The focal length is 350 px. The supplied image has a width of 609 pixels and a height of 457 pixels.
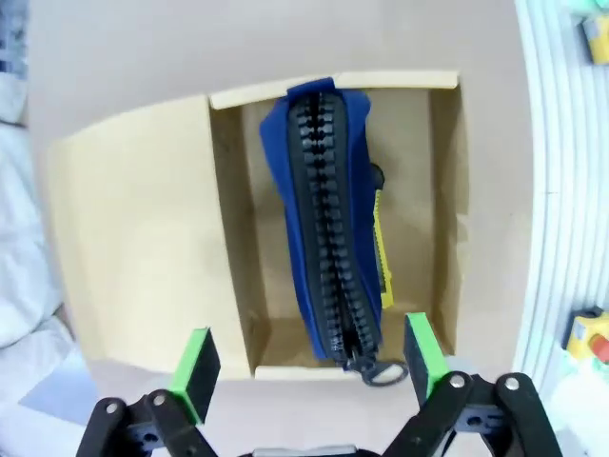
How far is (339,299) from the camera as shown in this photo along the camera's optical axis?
0.215 metres

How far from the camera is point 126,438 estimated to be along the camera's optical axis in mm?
84

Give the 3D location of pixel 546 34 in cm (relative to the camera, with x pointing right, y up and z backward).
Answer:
(36.2, 29.9, -36.3)

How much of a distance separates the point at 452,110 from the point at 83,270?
0.368 m

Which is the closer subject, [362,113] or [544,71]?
[362,113]

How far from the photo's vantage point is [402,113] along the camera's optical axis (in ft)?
0.983

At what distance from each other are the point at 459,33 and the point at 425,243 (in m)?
0.213

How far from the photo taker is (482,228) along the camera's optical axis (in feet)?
1.058

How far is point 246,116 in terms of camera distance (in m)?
0.312

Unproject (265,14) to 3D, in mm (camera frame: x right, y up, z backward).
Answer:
(-38, 210, -284)

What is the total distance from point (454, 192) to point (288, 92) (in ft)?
0.496

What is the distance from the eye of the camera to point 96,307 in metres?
0.305

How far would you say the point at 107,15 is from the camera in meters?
0.289

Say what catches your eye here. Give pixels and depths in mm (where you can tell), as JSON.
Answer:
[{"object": "pouch", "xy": [319, 238], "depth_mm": 199}, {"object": "box", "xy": [446, 190], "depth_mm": 277}, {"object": "yellow utility knife", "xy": [381, 262]}]

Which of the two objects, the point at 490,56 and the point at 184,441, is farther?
the point at 490,56

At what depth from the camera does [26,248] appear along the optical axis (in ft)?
1.270

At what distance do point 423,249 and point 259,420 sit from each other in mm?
301
